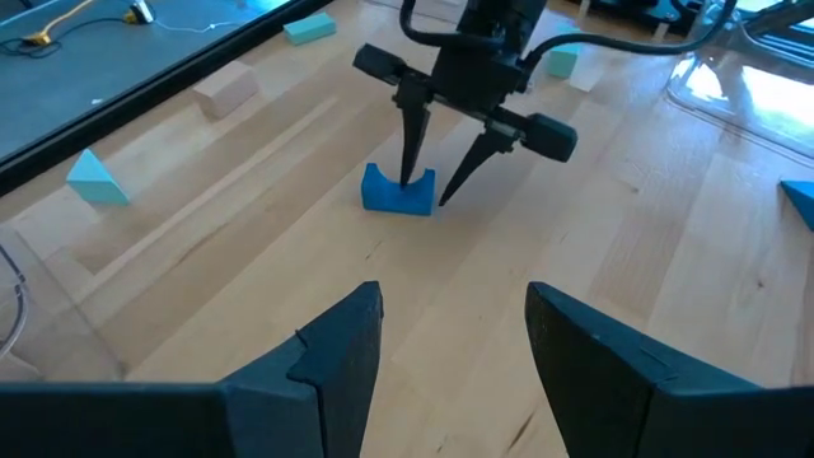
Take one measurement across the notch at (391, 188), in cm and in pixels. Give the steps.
Physical size ≈ 6.5 cm
Endpoints: (361, 186), (435, 193)
Size in the image = sqrt((435 - 361)^2 + (193 - 186)^2) = 74 px
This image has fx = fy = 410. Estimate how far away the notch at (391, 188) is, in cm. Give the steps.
Distance from the camera = focal length * physical size / size in the image = 410 * 6.5 / 74 = 36.0 cm
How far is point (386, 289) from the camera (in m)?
0.33
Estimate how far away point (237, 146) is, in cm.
41.9
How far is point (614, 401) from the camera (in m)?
0.06
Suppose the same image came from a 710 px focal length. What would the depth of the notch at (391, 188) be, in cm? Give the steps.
Distance from the camera = focal length * physical size / size in the image = 710 * 6.5 / 74 = 62.4 cm
